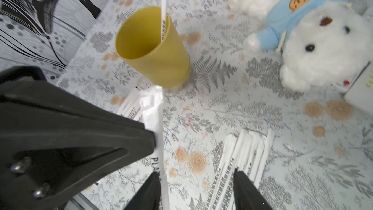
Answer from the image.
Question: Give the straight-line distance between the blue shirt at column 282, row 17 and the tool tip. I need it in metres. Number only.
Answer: 0.318

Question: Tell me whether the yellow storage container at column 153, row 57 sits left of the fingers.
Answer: Yes

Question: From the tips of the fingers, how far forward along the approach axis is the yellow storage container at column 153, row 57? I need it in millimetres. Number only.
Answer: 186

